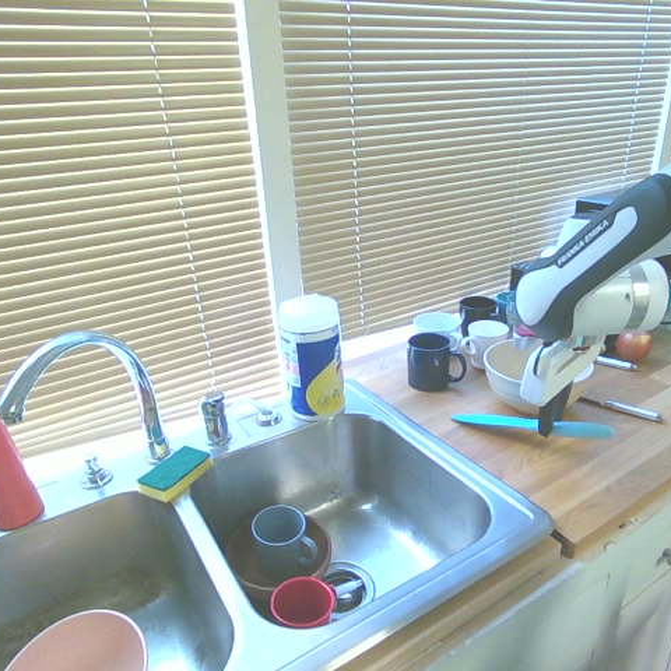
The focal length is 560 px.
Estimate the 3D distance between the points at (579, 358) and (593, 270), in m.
0.293
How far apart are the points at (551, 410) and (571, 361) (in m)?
0.086
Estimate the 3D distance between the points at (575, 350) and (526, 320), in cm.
16.8
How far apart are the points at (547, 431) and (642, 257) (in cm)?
40.9
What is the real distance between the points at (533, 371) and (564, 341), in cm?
6.6
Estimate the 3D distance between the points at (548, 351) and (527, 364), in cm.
3.3
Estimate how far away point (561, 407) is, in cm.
86.5
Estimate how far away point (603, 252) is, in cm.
55.2
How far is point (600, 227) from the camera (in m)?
0.554
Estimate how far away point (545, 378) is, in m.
0.751
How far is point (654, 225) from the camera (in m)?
0.497
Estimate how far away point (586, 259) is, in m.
0.574
